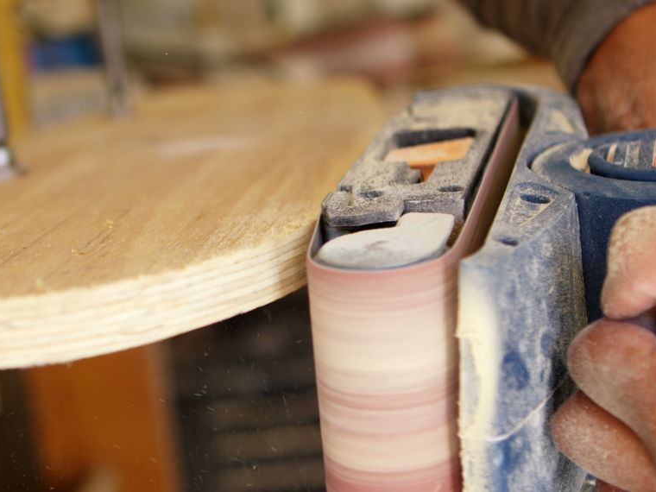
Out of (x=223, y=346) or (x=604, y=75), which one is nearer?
(x=223, y=346)

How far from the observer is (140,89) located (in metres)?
1.71

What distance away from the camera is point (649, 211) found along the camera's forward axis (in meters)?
0.39

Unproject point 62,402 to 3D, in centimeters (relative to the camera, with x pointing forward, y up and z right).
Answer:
(52, -10, -16)

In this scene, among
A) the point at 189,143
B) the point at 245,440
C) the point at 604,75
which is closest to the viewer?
the point at 245,440

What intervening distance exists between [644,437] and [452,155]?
8.8 inches

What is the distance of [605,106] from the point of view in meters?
0.69

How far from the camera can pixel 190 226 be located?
0.52 meters

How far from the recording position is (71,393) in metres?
0.51

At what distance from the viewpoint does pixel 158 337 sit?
1.43ft

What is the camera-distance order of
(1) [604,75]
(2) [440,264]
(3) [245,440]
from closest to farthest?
(2) [440,264]
(3) [245,440]
(1) [604,75]

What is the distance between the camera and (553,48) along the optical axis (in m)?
0.80

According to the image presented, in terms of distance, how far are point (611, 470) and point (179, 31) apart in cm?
203

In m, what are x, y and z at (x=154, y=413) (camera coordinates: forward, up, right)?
(0.52, -0.10, -0.11)

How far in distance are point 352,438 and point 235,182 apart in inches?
11.2

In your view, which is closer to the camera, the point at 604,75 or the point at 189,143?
the point at 604,75

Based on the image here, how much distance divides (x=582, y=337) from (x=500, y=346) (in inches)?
1.8

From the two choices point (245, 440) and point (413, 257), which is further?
point (245, 440)

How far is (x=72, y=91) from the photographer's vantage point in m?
1.52

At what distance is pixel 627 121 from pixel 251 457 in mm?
391

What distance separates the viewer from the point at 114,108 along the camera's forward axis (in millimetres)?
1033

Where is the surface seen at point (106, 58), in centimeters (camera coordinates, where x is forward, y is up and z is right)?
(104, 23, -27)

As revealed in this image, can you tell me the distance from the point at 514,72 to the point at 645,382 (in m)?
1.22
